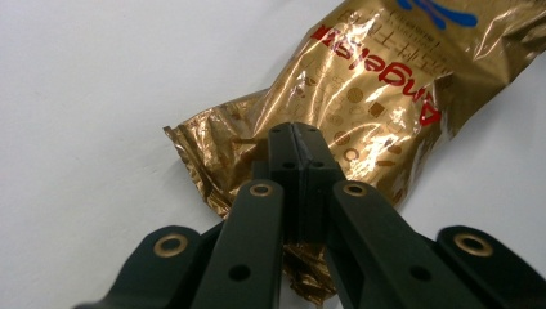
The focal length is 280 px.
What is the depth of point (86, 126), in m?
0.138
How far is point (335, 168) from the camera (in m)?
0.078
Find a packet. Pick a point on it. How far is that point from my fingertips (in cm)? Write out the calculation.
Where the fingertips would meet: at (298, 159), depth ≈ 11.2 cm
Packet: at (401, 63), depth ≈ 11.3 cm
Forward = object depth − fingertip depth = 11.3 − 11.2 = 0.1 cm
Right of the fingertips ≈ 4.2 cm
Down from the fingertips ≈ -3.9 cm
Distance = √(forward² + right² + down²) = √(0.1² + 4.2² + (-3.9)²) = 5.7 cm
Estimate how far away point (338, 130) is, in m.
0.106
